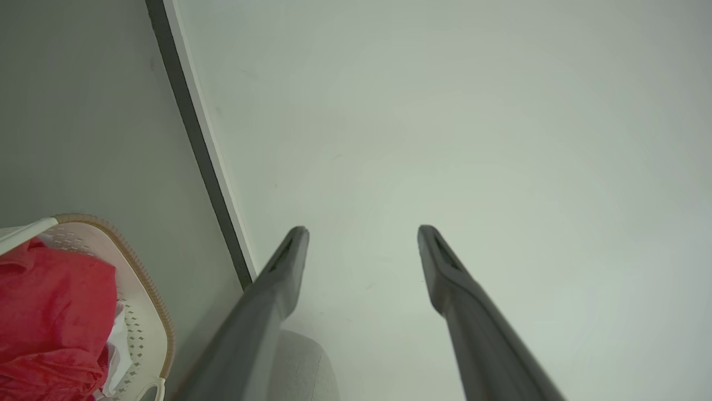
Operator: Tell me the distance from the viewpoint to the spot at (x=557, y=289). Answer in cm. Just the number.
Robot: 80.1
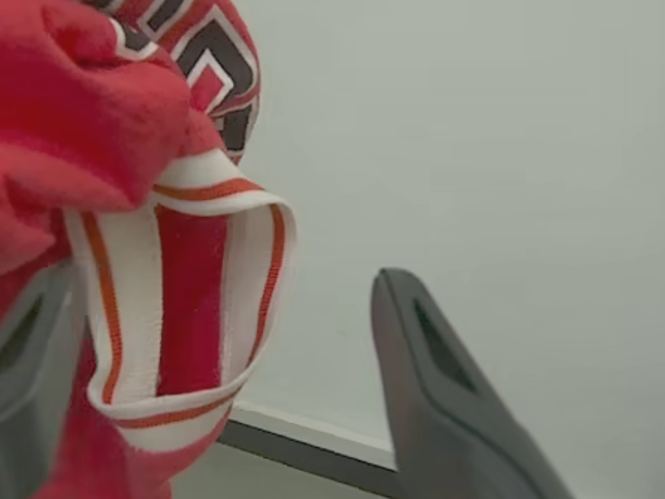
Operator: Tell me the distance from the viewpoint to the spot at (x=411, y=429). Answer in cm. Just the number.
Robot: 9.0
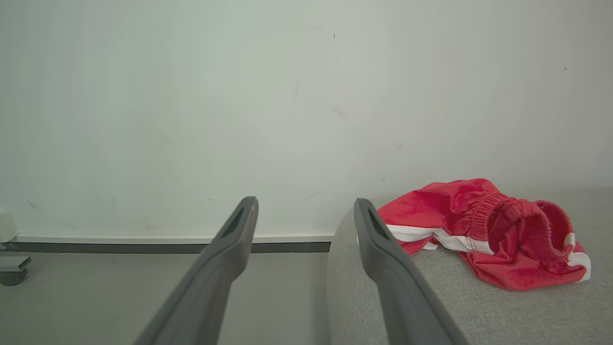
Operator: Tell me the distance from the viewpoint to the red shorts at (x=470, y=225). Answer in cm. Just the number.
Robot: 25.4
